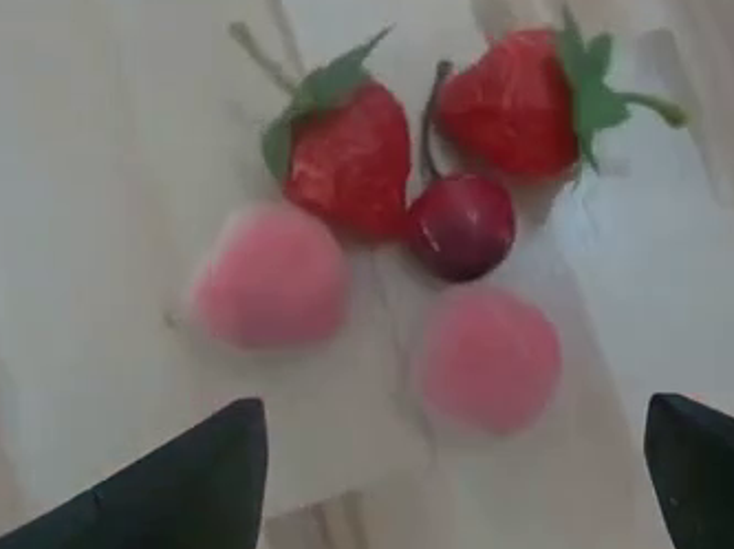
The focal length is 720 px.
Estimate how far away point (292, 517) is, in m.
0.17
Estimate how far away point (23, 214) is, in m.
0.17
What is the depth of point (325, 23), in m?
0.17
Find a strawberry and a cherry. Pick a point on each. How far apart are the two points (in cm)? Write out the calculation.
Strawberry: at (527, 106), depth ≈ 14.6 cm
Cherry: at (463, 210), depth ≈ 15.3 cm
Gap across the image ≈ 2.4 cm
Depth gap = 15.3 - 14.6 = 0.7 cm
Distance = √(gap across the image² + depth gap²) = √(2.4² + 0.7²) = 2.5 cm
